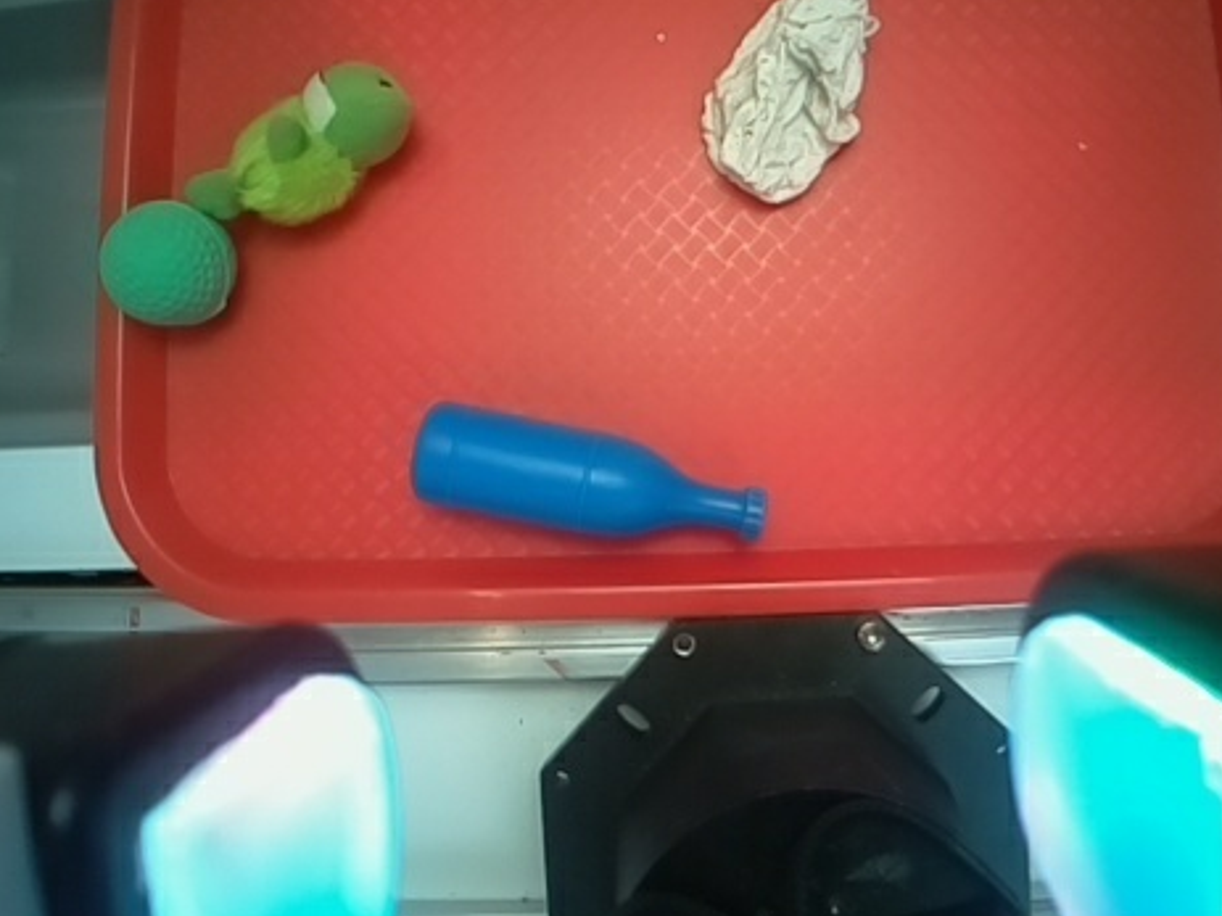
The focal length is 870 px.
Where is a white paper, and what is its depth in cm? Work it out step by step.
Location: (795, 83)
Opposite edges: (727, 176), (870, 0)
Apparent size = sqrt((870 - 727)^2 + (176 - 0)^2) = 227 px
True size ≈ 8.2 cm
Depth = focal length * true size / apparent size = 870 * 8.2 / 227 = 31.4 cm
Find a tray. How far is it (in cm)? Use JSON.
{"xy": [1072, 307], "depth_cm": 30.4}
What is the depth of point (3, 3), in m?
0.316
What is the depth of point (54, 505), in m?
0.302
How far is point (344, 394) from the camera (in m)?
0.298
